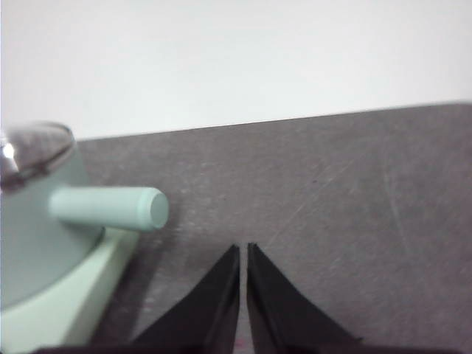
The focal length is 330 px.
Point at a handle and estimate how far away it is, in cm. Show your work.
Position in the image: (133, 208)
Endpoints: (50, 209), (168, 209)
Size in the image = 168 − 50 = 118 px
Real size ≈ 8.7 cm
Depth = focal length × real size / size in the image = 330 × 8.7 / 118 = 24.3 cm
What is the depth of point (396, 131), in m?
0.589
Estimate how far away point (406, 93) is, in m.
0.695
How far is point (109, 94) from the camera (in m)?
0.719
